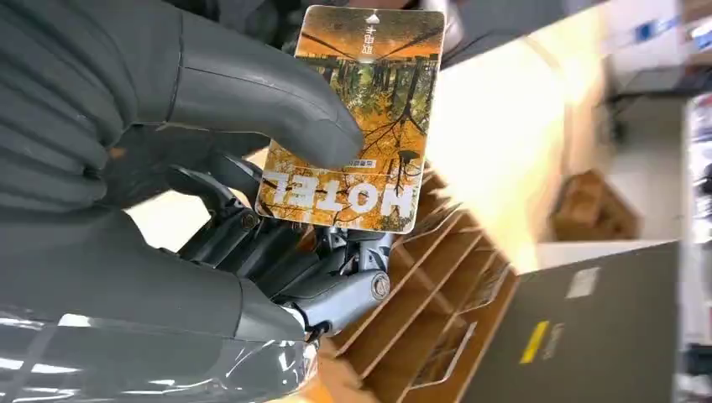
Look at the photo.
What depth would a depth sensor at the camera report for point (439,353)?
A: 274 mm B: 1015 mm C: 424 mm D: 656 mm
A

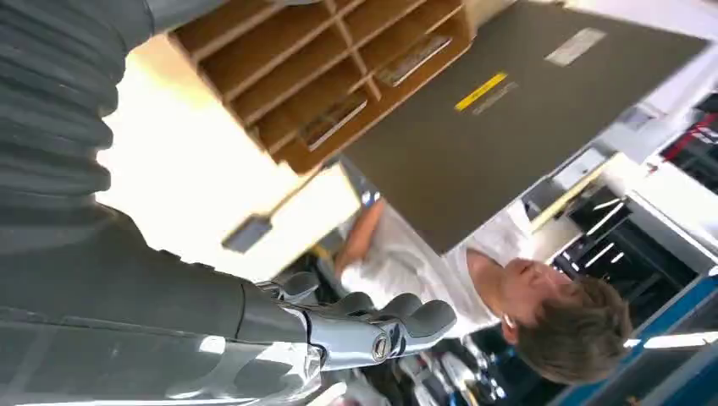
What depth would a depth sensor at the camera report for point (483,216)?
A: 86 mm B: 175 mm C: 356 mm
C

